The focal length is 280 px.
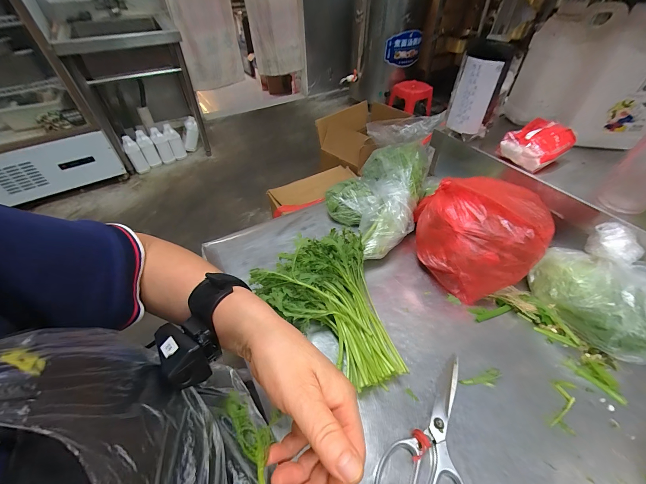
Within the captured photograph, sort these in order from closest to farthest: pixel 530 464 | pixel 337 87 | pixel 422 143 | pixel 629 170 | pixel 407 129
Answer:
pixel 530 464, pixel 629 170, pixel 422 143, pixel 407 129, pixel 337 87

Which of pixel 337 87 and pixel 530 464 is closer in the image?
pixel 530 464

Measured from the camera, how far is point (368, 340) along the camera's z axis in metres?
0.405

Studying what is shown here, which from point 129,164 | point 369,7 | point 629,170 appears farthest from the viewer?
point 369,7

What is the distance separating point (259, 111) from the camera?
2.209 metres

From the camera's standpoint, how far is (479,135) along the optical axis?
588mm

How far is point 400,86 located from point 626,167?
2.139 meters

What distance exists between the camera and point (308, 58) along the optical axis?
7.661ft

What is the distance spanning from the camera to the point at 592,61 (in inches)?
20.07

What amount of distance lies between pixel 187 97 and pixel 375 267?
1.784 metres

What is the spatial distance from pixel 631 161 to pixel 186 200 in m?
1.903

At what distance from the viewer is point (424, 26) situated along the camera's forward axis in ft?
6.841

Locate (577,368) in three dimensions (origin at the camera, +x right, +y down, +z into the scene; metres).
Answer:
(0.363, 0.180, 0.394)

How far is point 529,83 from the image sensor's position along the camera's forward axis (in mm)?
599

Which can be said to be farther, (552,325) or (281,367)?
(552,325)

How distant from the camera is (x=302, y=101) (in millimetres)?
2569

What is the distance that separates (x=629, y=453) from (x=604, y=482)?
56 mm

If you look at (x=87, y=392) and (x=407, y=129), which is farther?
(x=407, y=129)

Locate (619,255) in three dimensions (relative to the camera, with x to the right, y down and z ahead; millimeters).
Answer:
(430, 20, 402)

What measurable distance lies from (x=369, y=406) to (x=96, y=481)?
0.993ft

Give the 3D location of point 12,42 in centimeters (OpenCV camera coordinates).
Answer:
(-124.2, -80.0, 110.7)

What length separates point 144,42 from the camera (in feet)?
4.054

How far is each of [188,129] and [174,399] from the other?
198.0 centimetres
